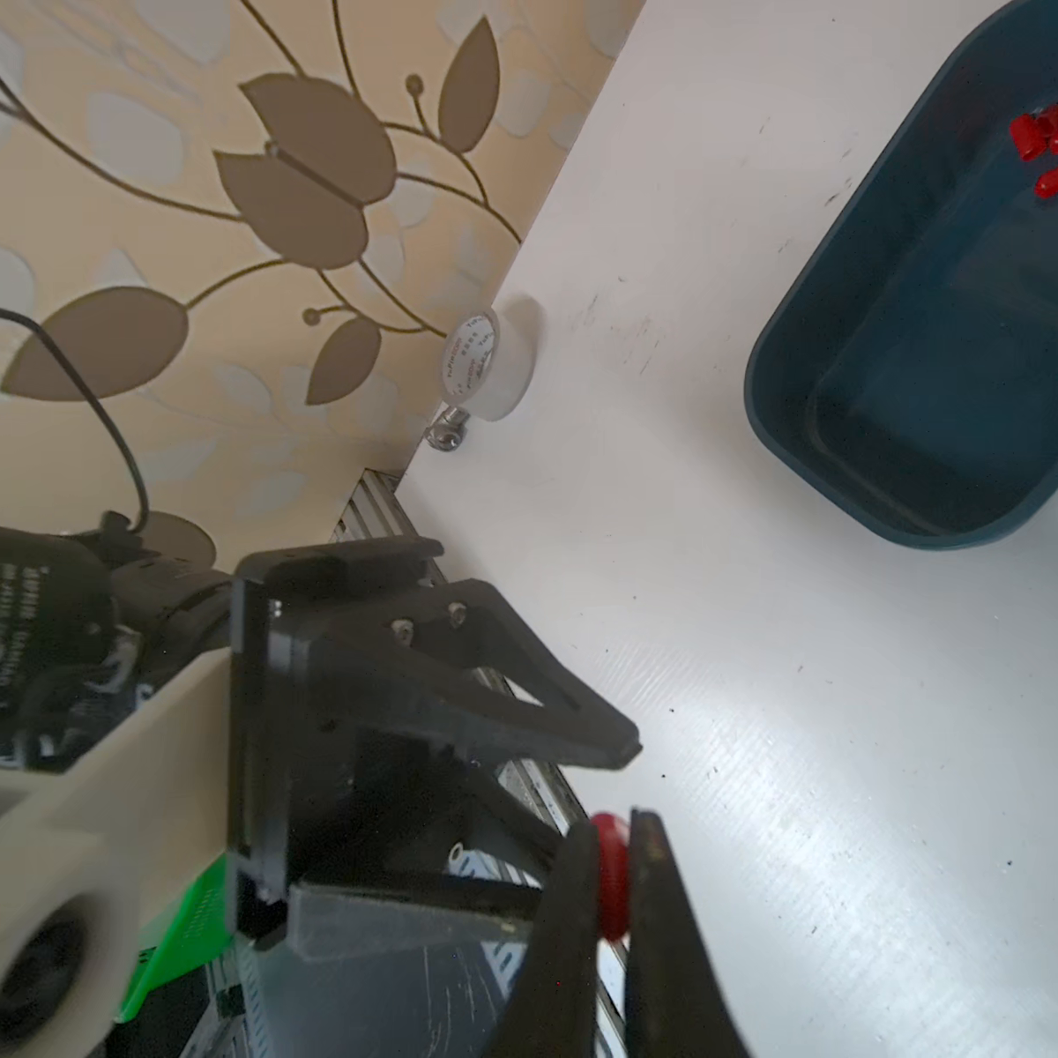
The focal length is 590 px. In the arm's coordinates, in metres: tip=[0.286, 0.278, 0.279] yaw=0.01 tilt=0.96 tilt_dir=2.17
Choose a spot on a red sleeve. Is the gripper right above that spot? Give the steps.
Red sleeve: pixel (609, 879)
Going straight down, the gripper lands at: (941, 756)
Offset right in the picture ≈ 0.007 m (measured parallel to the ground, though from here the point appears left of the landing spot)
Offset up in the picture ≈ 0.000 m
Picture right, in the arm's axes = (cos(yaw), sin(yaw)) = (cos(0.01), sin(0.01)) = (1.000, 0.010)
Picture up, in the arm's axes = (-sin(yaw), cos(yaw)) = (-0.010, 1.000)
Move = offset right × picture right + offset up × picture up = 0.007 × (1.000, 0.010) + 0.000 × (-0.010, 1.000) = (0.007, 0.000) m
New position = tip + move = (0.286, 0.278) + (0.007, 0.000) = (0.293, 0.278) m
Distance to move = √(0.007² + 0.000²) = 0.007 m
Lined up (within 0.02 m)? 0.007 < 0.02, so yes
